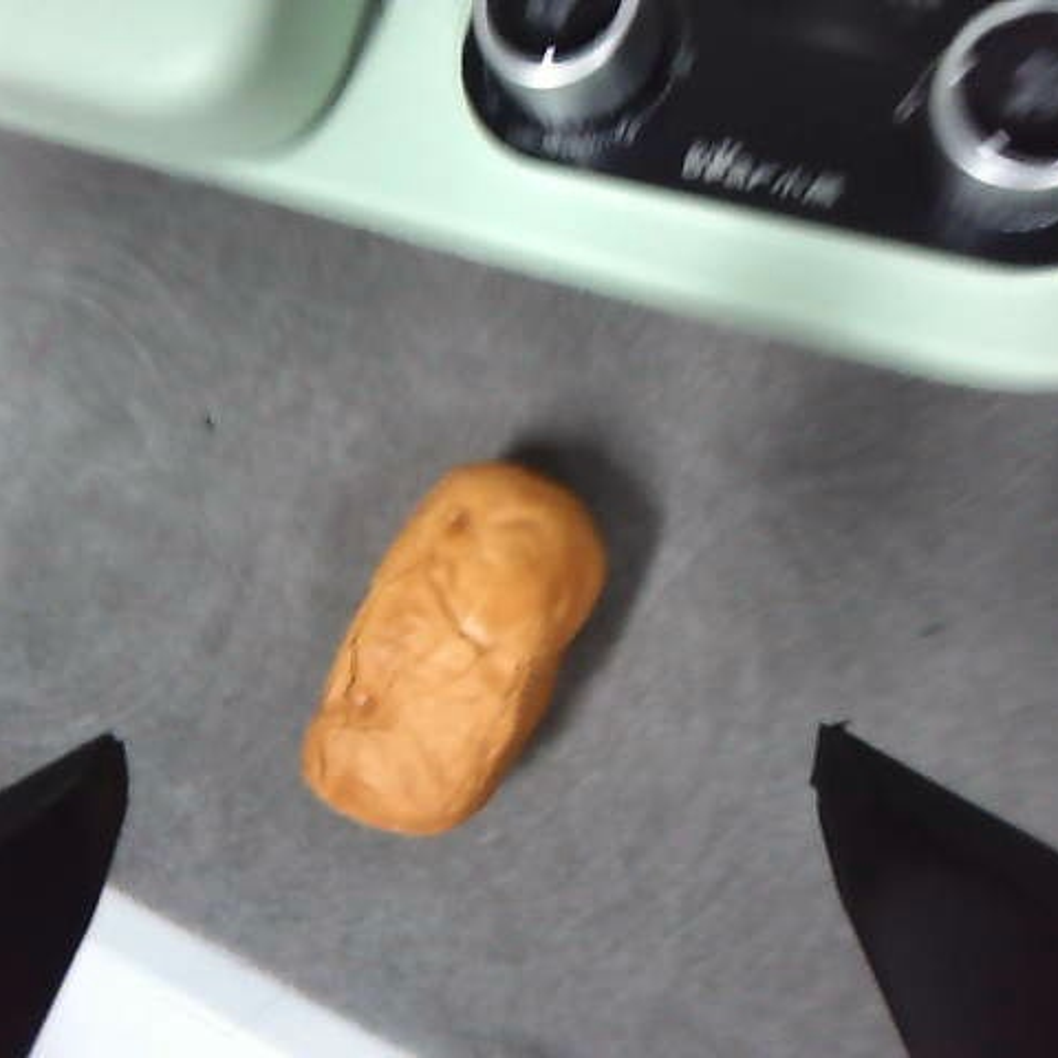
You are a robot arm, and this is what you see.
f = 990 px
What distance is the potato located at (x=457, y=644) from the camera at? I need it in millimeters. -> 215 mm, roughly.
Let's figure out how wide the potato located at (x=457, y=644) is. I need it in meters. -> The potato located at (x=457, y=644): about 0.049 m.
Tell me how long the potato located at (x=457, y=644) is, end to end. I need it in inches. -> Looks like 3.5 in.
